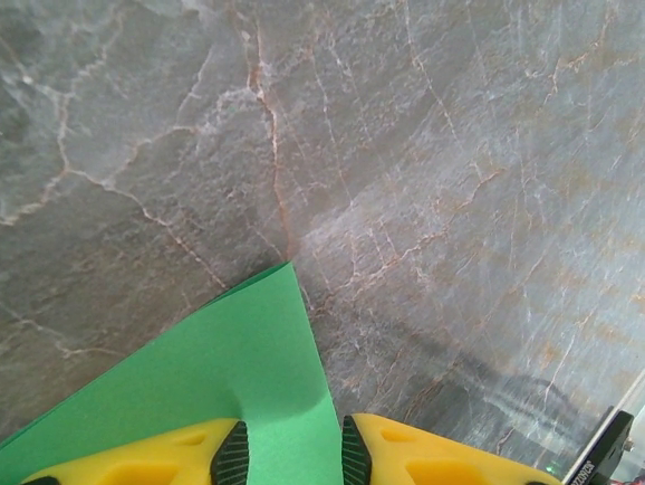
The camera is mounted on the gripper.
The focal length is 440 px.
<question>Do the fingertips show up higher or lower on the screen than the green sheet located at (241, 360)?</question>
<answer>Lower</answer>
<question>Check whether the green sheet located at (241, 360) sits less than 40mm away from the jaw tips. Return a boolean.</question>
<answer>True</answer>
